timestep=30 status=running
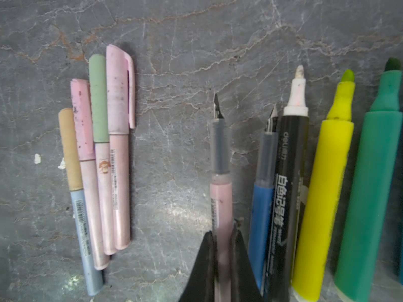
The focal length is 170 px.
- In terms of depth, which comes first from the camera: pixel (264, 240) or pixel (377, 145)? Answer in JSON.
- {"result": "pixel (377, 145)"}
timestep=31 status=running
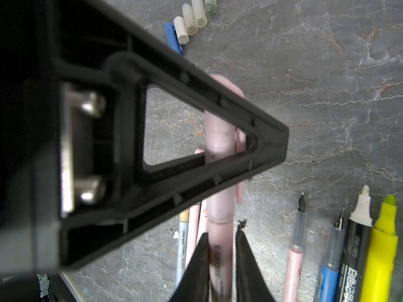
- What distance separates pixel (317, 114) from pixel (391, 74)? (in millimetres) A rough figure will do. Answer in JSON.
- {"result_mm": 61}
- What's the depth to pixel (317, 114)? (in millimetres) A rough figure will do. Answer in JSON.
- {"result_mm": 147}
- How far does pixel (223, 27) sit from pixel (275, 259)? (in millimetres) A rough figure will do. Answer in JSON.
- {"result_mm": 252}
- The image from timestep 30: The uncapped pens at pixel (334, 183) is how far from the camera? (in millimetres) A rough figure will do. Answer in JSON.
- {"result_mm": 81}
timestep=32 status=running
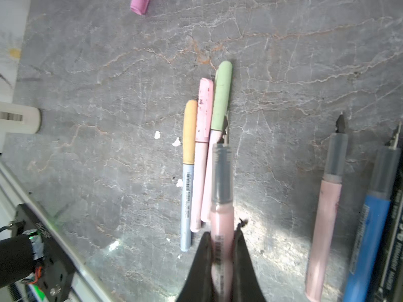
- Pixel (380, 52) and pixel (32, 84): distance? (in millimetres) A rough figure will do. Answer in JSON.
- {"result_mm": 555}
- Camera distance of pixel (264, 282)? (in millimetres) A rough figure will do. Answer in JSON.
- {"result_mm": 138}
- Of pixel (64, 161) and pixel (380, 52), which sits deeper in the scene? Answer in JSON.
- {"result": "pixel (64, 161)"}
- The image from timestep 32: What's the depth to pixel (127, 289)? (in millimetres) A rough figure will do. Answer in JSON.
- {"result_mm": 225}
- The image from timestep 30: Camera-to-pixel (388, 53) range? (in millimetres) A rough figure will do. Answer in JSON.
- {"result_mm": 80}
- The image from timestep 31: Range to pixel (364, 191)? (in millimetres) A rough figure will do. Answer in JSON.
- {"result_mm": 118}
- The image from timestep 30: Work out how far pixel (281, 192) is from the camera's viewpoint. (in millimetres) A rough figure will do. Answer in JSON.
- {"result_mm": 92}
